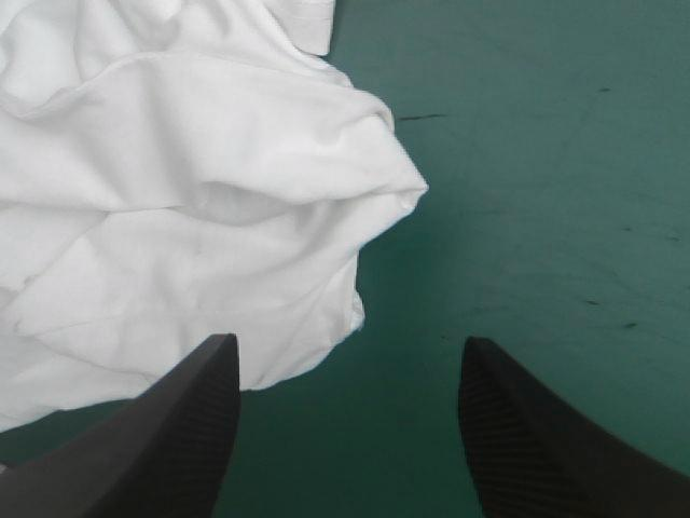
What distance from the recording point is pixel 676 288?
0.225 metres

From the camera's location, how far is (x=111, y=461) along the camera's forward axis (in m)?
0.071

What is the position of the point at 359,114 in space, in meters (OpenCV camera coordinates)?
(0.006, -0.048, 0.213)

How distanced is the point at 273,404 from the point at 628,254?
0.547 feet

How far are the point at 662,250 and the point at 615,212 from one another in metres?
0.026

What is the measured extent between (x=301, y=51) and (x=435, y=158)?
7.0cm

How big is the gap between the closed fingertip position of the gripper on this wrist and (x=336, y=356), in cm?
11.8

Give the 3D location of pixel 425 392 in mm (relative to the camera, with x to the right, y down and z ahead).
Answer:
(36, 71, 238)

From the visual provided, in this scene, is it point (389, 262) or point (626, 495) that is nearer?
point (626, 495)

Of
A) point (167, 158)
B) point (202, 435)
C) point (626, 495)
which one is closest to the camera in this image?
point (626, 495)

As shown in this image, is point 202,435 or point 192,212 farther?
point 192,212

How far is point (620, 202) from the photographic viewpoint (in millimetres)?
221

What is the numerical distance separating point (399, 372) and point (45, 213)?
0.540ft

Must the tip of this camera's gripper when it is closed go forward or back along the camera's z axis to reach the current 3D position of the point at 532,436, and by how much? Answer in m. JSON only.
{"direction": "back", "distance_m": 0.040}

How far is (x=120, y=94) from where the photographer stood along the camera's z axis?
0.642ft

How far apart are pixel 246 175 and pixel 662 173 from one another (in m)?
0.167

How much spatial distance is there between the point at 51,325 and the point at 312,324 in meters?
0.106

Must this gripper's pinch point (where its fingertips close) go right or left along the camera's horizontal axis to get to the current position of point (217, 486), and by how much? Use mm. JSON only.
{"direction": "left", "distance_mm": 27}

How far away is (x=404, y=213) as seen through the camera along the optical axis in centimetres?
22.0

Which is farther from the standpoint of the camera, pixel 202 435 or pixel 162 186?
pixel 162 186

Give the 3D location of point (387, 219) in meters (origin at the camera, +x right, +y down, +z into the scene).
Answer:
(0.018, -0.006, 0.218)

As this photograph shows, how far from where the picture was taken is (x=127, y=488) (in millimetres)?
65

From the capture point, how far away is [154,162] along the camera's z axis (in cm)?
20.7

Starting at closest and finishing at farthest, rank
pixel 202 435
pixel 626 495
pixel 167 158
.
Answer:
pixel 626 495 < pixel 202 435 < pixel 167 158

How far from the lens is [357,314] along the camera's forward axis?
23.0 centimetres

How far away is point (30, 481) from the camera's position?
6.5 cm

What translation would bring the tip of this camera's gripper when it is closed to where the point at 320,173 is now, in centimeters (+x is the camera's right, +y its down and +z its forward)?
(-1.0, -5.6, 8.3)
